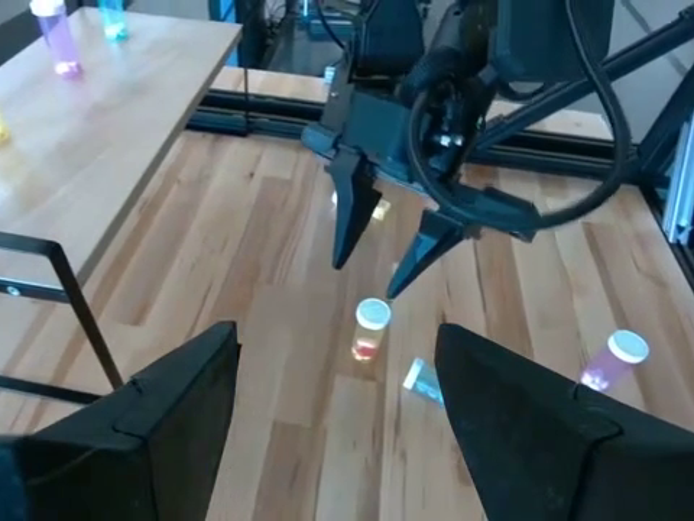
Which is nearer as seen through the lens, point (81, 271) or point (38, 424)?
point (81, 271)

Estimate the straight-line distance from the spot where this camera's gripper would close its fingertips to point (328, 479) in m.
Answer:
0.270

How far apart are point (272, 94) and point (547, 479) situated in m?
0.713

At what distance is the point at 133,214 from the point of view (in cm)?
50.6

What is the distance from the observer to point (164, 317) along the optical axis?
41.8cm

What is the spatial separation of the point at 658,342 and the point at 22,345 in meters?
0.581

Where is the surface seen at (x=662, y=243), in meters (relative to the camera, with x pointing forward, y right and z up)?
(0.568, 0.360, 0.019)

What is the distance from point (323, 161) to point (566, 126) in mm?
380

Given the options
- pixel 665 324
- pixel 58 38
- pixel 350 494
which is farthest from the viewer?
pixel 665 324

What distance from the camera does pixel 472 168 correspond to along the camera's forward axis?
63.2 cm

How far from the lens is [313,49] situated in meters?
2.440

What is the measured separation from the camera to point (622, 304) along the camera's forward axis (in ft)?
1.622

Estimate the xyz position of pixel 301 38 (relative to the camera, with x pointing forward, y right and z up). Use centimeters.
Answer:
(246.3, -24.5, 117.3)

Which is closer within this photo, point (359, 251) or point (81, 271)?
point (81, 271)

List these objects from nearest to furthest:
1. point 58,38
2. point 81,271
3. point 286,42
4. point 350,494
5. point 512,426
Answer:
1. point 512,426
2. point 81,271
3. point 350,494
4. point 58,38
5. point 286,42

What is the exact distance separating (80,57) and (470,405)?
0.506 metres

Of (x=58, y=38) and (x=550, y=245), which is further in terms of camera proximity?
(x=550, y=245)

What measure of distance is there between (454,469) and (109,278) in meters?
0.354

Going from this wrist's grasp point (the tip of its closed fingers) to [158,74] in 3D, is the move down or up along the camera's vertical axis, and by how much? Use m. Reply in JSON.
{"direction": "up", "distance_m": 0.197}

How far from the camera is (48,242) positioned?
0.756 ft

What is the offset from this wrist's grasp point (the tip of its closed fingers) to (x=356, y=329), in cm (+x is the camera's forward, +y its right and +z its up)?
(28.3, 0.7, -3.7)

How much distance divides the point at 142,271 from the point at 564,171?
1.765ft

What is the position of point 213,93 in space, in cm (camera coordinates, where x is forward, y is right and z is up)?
(66.3, -19.4, 24.2)

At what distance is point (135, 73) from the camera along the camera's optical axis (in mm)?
428

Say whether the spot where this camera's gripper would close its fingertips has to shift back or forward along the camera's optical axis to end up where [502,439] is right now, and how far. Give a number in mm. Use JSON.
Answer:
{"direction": "back", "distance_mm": 28}

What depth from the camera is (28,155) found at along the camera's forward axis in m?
0.328

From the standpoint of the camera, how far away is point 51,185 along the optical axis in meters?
0.307
